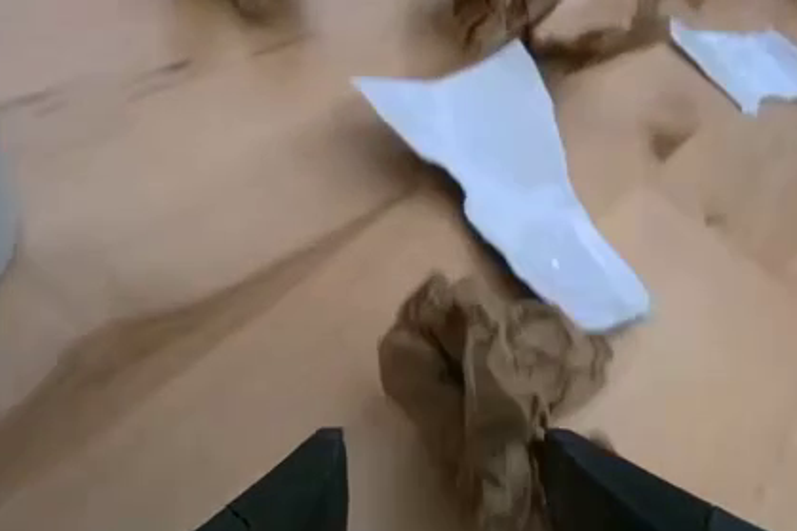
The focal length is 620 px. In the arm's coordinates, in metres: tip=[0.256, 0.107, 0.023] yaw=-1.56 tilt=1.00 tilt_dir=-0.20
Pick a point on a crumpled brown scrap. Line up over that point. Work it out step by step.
Crumpled brown scrap: pixel (491, 391)
Going straight down, the gripper lands at: (397, 518)
Offset right in the picture ~ 0.006 m
Offset up in the picture ~ 0.012 m
Picture right, in the arm's axes = (cos(yaw), sin(yaw)) = (cos(-1.56), sin(-1.56)) = (0.011, -1.000)
Picture up, in the arm's axes = (-sin(yaw), cos(yaw)) = (1.000, 0.011)
Move = offset right * picture right + offset up * picture up = 0.006 * (0.011, -1.000) + 0.012 * (1.000, 0.011) = (0.012, -0.006) m
New position = tip + move = (0.256, 0.107) + (0.012, -0.006) = (0.268, 0.101) m
Distance to move = sqrt(0.012**2 + (-0.006)**2) = 0.013 m
Lined up to begin with (within 0.02 m)? 0.013 < 0.02, so yes
